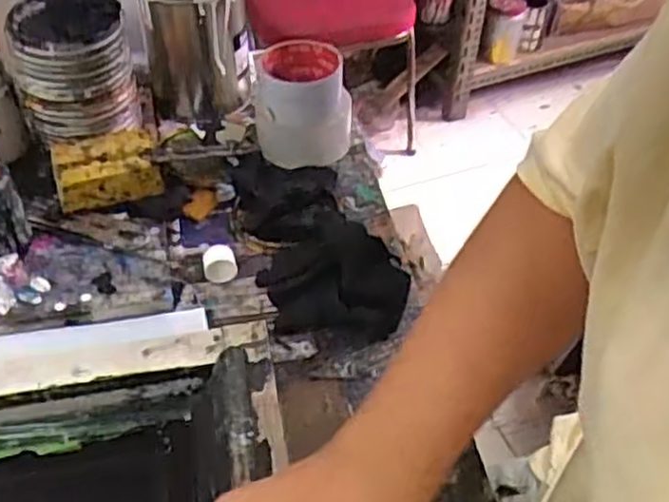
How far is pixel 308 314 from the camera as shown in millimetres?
579

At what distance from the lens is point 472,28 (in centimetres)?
201.5

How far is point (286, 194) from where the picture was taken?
2.178 ft

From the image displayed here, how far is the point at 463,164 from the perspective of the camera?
2106 millimetres

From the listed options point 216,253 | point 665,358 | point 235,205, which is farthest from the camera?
point 235,205

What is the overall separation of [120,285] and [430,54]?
73.69 inches

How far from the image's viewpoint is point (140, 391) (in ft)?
1.667

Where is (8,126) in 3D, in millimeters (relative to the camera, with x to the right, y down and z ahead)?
(-313, -119, 688)

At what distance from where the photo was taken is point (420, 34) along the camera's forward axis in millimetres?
2275

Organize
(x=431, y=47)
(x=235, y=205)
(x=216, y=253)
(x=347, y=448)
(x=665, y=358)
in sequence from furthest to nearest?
(x=431, y=47), (x=235, y=205), (x=216, y=253), (x=347, y=448), (x=665, y=358)

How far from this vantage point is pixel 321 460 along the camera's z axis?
36.0 centimetres

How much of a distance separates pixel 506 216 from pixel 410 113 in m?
1.836

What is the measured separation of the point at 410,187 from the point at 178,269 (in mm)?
1439

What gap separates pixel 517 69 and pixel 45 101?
184.2cm

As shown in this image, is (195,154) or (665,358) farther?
(195,154)

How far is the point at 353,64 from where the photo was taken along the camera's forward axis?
244.9 cm

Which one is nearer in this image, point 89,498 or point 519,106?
point 89,498

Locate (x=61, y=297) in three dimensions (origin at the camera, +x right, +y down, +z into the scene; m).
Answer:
(-0.222, 0.037, 0.584)

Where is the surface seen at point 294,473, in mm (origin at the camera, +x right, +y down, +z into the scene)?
(-20, 111, 363)

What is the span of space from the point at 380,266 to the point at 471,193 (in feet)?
5.104

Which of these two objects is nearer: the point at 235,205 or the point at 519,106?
the point at 235,205

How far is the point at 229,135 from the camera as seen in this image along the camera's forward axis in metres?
0.735

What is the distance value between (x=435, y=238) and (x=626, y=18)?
103.7cm
